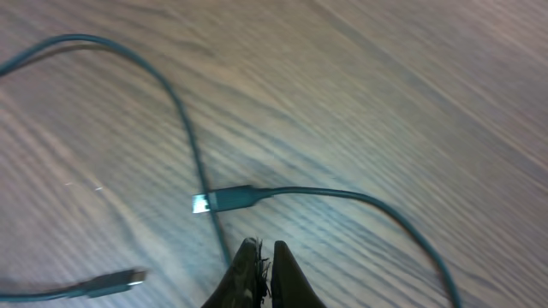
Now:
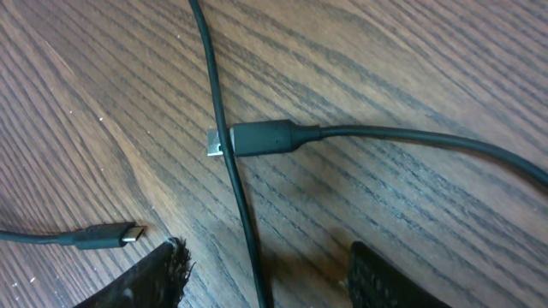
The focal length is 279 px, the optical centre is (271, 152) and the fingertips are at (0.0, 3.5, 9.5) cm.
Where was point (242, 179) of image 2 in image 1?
[220, 228]
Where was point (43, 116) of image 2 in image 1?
[39, 189]
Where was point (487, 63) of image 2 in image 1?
[361, 146]
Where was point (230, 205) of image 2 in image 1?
[212, 248]
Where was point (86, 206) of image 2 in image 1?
[85, 262]
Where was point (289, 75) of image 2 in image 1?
[247, 154]
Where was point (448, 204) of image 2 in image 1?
[348, 230]
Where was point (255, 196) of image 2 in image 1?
[229, 239]
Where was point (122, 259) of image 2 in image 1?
[122, 301]
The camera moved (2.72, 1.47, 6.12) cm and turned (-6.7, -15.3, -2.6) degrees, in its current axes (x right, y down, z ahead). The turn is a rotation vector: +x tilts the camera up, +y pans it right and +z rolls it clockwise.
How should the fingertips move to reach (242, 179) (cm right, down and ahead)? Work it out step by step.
In image 1: (220, 228)
Lens distortion: small
With the camera's turn undone = (220, 228) rotated by (6.7, 15.3, 2.6) degrees = (293, 192)
Shift in x = 293 - 242 = 51 px
Pixels from centre = 293 - 271 = 22 px
Depth = (focal length * move right - pixels from centre * move ahead) / shift = (279 * 2.72 - 22 * 6.12) / 51 = (758.88 - 134.64) / 51 = 624.24 / 51 = 12.2 cm
Right of the camera = (x - centre x) * depth / focal length = (242 - 271) * 12.2 / 279 = -1.3 cm
Down from the camera = (y - centre y) * depth / focal length = (179 - 152) * 12.2 / 279 = 1.2 cm
From the fingertips = (right, down, depth) - fingertips = (-1.3, 1.2, 12.2) - (0.0, 3.5, 9.5) = (-1.3, -2.3, 2.7) cm
Between the fingers? no
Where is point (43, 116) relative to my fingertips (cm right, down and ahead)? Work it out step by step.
In image 1: (39, 189)
Lens distortion: small
With the camera's turn undone = (39, 189) rotated by (6.7, 15.3, 2.6) degrees = (145, 146)
Shift in x = 145 - 43 = 102 px
Pixels from centre = 145 - 271 = -126 px
Depth = (focal length * move right - pixels from centre * move ahead) / shift = (279 * 2.72 - (-126) * 6.12) / 102 = (758.88 - (-771.12)) / 102 = 1530 / 102 = 15.0 cm
Right of the camera = (x - centre x) * depth / focal length = (43 - 271) * 15.0 / 279 = -12.3 cm
Down from the camera = (y - centre y) * depth / focal length = (116 - 152) * 15.0 / 279 = -1.9 cm
From the fingertips = (right, down, depth) - fingertips = (-12.3, -1.9, 15.0) - (0.0, 3.5, 9.5) = (-12.3, -5.4, 5.5) cm
Between the fingers? no
